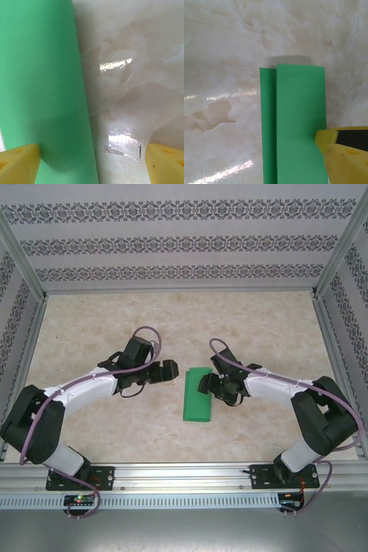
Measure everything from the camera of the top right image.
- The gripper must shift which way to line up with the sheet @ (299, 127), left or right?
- right
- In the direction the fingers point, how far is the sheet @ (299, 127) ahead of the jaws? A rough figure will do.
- 9 centimeters
